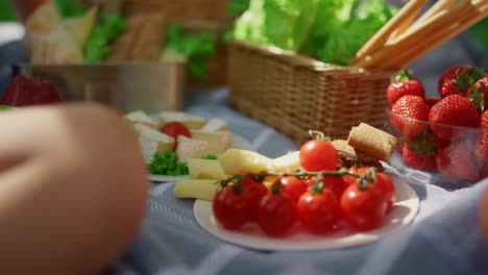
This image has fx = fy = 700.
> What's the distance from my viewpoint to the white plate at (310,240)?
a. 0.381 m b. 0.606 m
b.
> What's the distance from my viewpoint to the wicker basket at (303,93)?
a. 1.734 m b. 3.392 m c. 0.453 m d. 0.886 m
d.
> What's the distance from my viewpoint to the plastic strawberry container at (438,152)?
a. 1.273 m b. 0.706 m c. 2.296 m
b.
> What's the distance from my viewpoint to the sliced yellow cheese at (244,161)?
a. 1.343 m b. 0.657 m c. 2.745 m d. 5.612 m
b.
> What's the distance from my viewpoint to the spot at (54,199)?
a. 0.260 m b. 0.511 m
b.
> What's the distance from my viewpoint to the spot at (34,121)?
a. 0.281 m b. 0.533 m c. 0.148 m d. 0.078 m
b.
